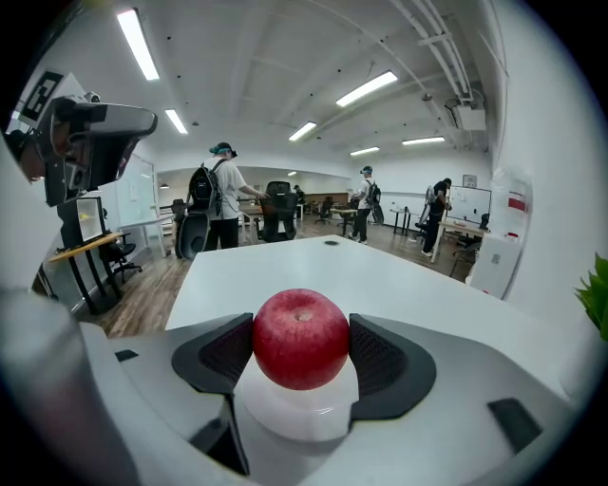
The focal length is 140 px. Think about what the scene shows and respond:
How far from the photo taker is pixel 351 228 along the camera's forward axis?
484.6 centimetres

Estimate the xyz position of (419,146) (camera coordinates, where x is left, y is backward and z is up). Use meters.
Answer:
(-4.096, -3.660, 3.399)

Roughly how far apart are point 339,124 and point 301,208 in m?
3.355

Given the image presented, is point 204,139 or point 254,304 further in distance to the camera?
point 204,139

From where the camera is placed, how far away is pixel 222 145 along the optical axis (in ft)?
4.499

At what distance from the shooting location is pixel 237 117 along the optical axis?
3.194 meters

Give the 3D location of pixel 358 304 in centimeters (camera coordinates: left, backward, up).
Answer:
(-9.8, -23.4, -10.8)

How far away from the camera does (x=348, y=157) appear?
19.059 ft

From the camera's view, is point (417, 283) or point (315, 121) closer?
point (417, 283)

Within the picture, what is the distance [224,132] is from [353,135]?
14.176 ft

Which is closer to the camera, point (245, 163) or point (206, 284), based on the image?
point (206, 284)

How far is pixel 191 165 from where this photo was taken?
11.605ft

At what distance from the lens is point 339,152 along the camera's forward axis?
218.53 inches

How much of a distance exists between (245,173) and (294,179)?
2012 millimetres

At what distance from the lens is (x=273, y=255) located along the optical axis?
1.397 feet

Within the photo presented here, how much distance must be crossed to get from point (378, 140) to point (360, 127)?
1066 millimetres

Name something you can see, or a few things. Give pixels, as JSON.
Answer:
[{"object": "small white plate", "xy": [296, 409]}, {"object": "red apple", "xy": [301, 339]}]

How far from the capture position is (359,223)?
3.329 m
